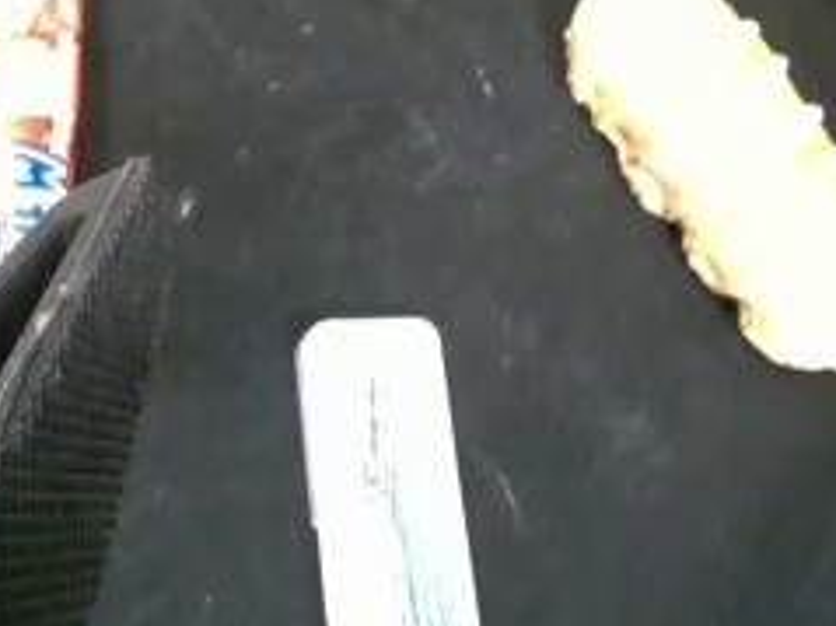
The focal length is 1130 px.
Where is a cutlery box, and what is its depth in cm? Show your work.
Position in the image: (397, 578)
Opposite edges: (324, 587), (470, 570)
Size in pixels = √((470 - 324)² + (587 - 570)²) = 147 px
Actual size ≈ 3.5 cm
Depth = focal length · actual size / size in pixels = 1130 · 3.5 / 147 = 26.9 cm
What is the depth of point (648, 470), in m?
0.313
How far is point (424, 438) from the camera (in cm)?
28.0
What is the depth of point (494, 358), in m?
0.308
